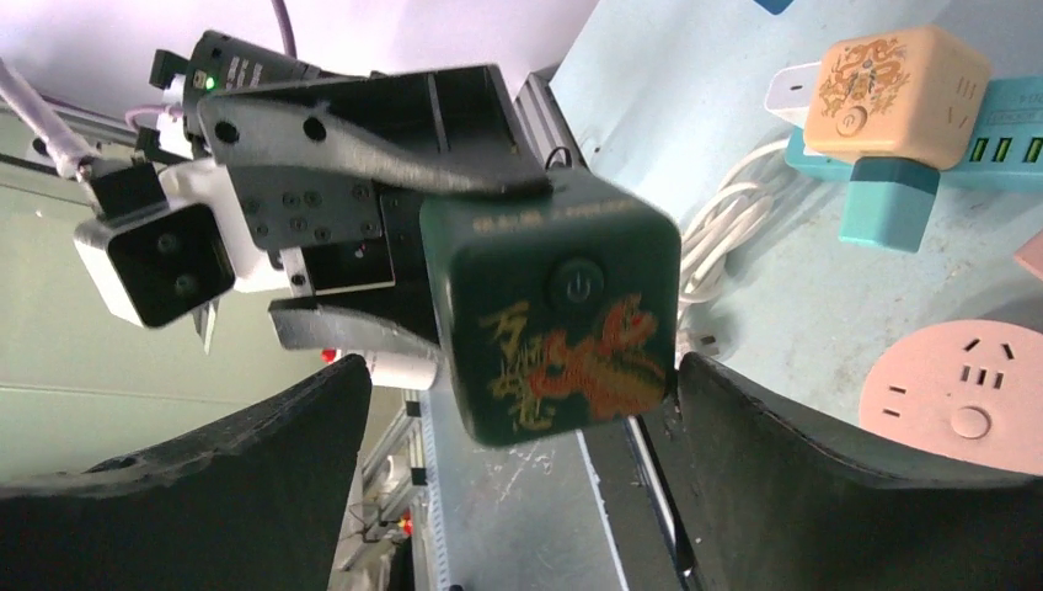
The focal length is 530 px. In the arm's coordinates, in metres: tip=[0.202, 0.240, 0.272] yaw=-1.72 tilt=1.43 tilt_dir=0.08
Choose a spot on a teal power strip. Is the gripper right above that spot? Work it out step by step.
Teal power strip: at (1001, 165)
Spot straight below the gripper: (925, 431)
Offset right in the picture ≈ 0.068 m
Offset up in the picture ≈ 0.117 m
Picture right, in the arm's axes = (cos(yaw), sin(yaw)) = (cos(-1.72), sin(-1.72)) = (-0.149, -0.989)
Picture up, in the arm's axes = (-sin(yaw), cos(yaw)) = (0.989, -0.149)
Move = offset right × picture right + offset up × picture up = 0.068 × (-0.149, -0.989) + 0.117 × (0.989, -0.149) = (0.106, -0.085) m
New position = tip + move = (0.202, 0.240) + (0.106, -0.085) = (0.308, 0.155) m
Length of the move = √(0.106² + (-0.085)²) = 0.136 m
Lined up (within 0.02 m)? 0.136 ≥ 0.02, so no
